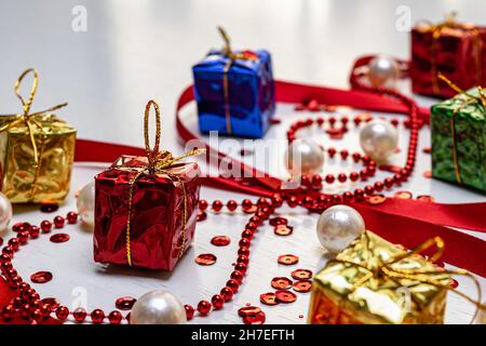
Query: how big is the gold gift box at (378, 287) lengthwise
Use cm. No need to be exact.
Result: roughly 3 centimeters
